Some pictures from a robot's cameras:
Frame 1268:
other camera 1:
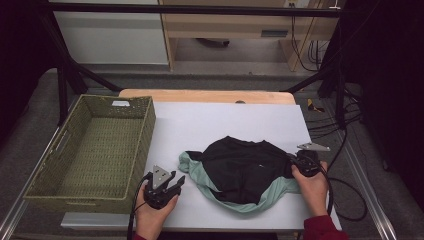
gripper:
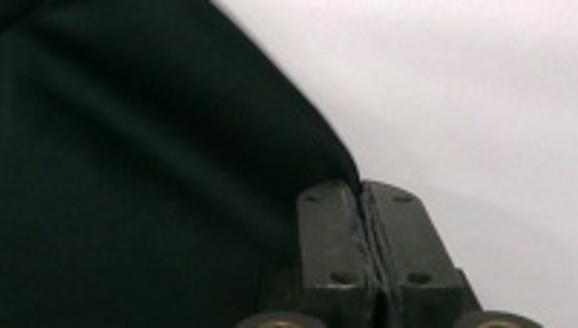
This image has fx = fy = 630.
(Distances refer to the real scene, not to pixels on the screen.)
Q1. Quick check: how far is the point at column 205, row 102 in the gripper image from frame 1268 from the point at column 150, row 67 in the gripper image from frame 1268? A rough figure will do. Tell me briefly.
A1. It's about 19 mm.

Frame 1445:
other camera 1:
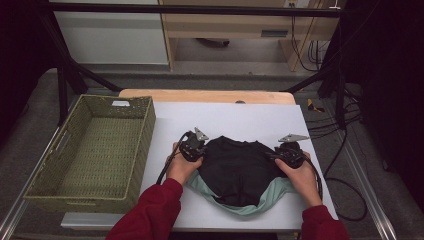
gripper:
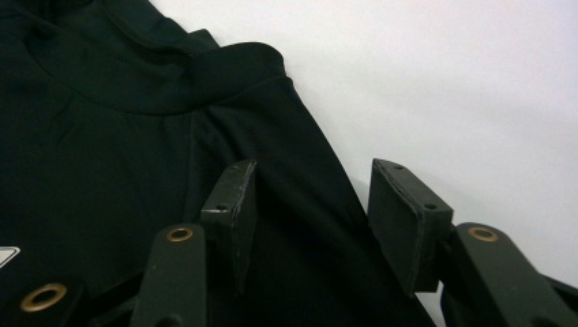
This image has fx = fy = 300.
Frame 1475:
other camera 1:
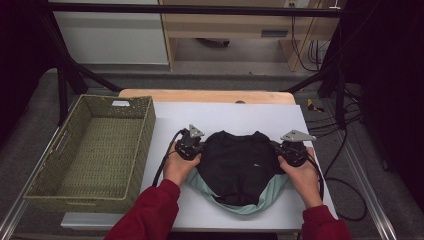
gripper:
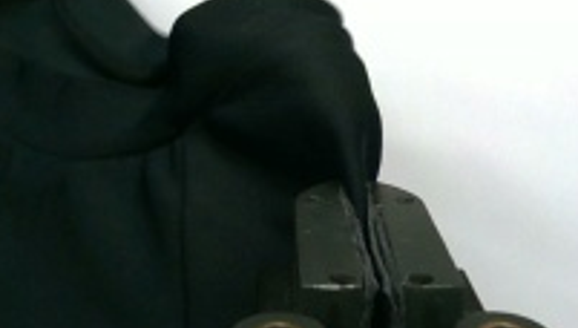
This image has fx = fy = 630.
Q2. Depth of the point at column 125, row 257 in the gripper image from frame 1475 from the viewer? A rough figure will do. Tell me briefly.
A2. Around 160 mm.

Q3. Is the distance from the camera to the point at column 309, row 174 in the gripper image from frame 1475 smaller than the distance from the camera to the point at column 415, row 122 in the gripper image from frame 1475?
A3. yes

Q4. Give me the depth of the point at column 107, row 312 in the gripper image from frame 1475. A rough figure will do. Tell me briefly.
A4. 147 mm from the camera.

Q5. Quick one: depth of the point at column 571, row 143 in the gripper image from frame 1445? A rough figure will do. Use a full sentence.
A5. The point at column 571, row 143 in the gripper image from frame 1445 sits about 126 mm away.

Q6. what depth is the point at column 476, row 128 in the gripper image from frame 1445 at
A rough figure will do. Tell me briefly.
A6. Maybe 133 mm.

